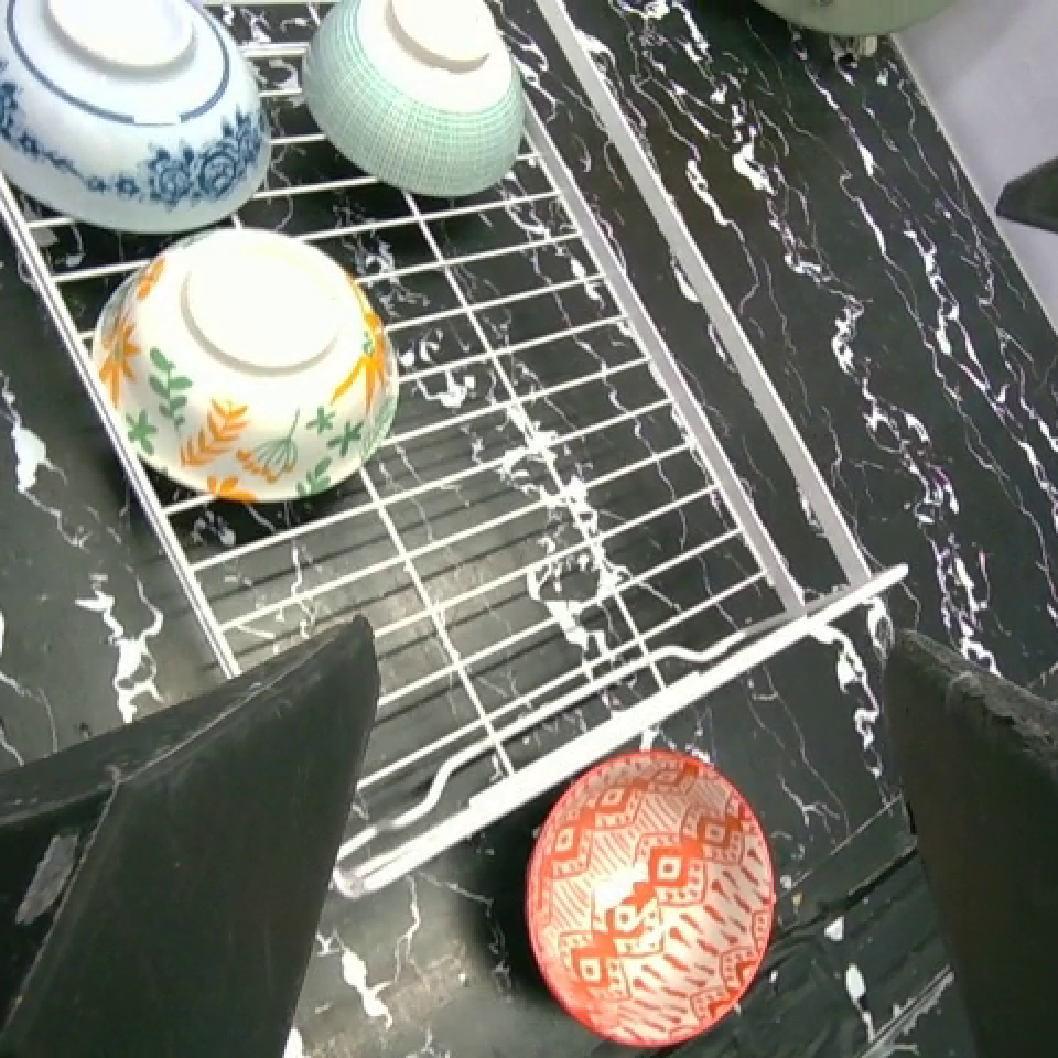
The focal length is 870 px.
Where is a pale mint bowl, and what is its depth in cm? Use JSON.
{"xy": [415, 93], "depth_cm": 39.7}
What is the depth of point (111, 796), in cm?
7.6
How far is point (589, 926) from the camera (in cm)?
39.2
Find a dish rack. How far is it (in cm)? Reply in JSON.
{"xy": [552, 549], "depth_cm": 45.5}
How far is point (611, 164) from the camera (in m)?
0.557
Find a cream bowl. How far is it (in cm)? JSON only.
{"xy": [243, 358], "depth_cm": 31.0}
